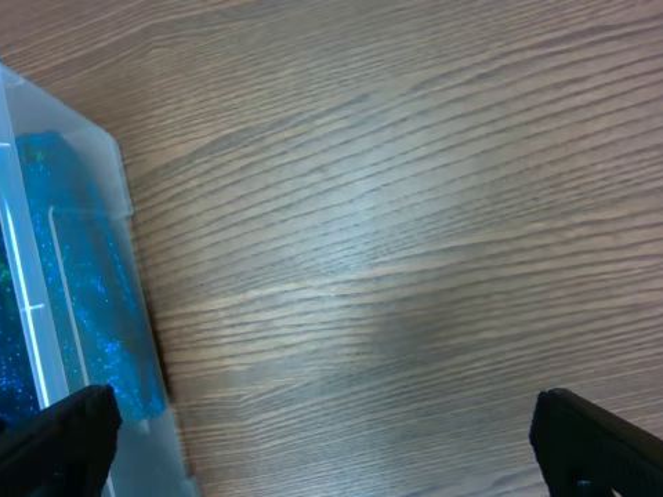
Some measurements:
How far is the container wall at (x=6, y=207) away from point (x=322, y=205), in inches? 7.5 in.
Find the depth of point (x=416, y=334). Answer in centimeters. 31.7 cm.
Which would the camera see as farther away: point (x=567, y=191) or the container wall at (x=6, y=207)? Point (x=567, y=191).
